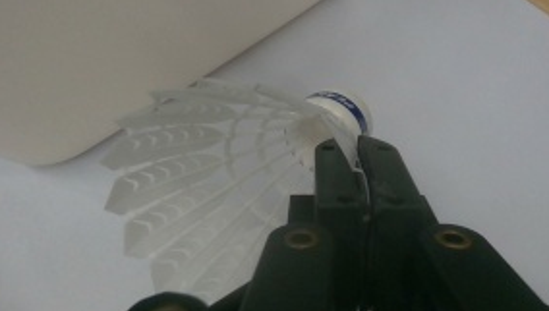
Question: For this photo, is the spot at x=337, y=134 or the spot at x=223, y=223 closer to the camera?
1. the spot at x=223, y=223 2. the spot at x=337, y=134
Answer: 2. the spot at x=337, y=134

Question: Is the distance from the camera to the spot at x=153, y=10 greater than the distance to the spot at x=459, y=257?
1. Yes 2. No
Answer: 1. Yes

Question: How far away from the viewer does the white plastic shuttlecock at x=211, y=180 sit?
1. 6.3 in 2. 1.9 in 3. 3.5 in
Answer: 1. 6.3 in

